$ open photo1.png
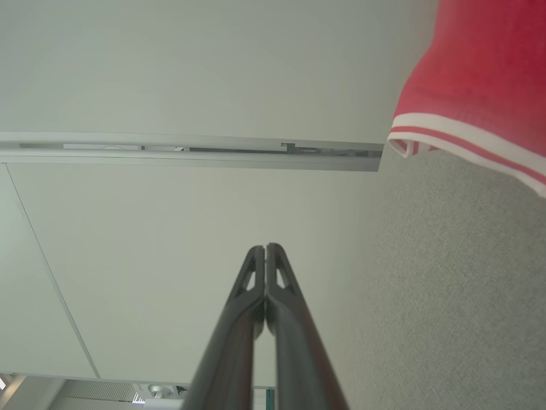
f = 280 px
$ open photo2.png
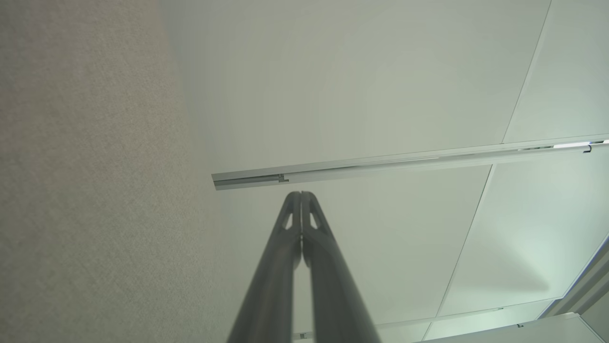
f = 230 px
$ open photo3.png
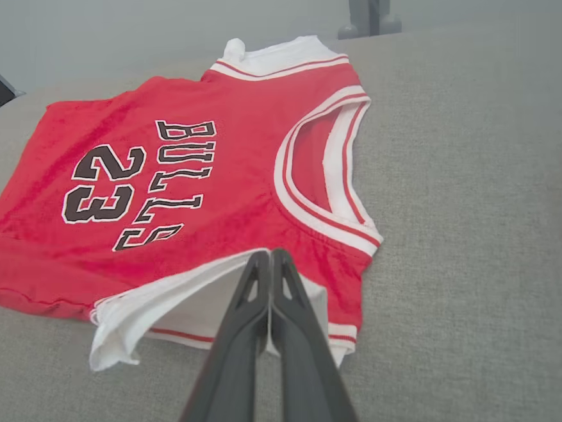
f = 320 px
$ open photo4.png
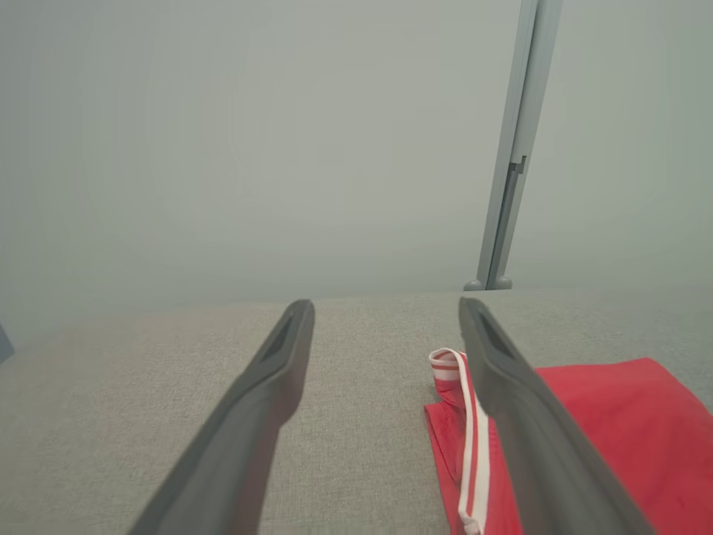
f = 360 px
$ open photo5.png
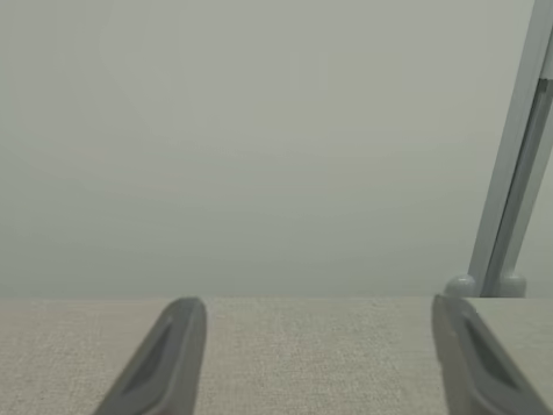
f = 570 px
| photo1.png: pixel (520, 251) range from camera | 16.8 cm |
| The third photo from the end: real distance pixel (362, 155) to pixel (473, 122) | 8.8 cm |
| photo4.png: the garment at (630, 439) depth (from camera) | 20.8 cm |
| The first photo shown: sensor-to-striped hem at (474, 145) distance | 14.0 cm |
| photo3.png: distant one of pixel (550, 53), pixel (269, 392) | pixel (550, 53) |
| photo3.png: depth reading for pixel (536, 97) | 25.6 cm |
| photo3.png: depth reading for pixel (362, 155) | 26.0 cm |
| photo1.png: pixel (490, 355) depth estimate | 18.1 cm |
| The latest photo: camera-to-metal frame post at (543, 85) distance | 65.3 cm |
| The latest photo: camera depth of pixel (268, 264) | 68.0 cm |
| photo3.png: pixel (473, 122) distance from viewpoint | 25.5 cm |
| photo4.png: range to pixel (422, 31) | 58.9 cm |
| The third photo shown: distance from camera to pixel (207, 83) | 36.0 cm |
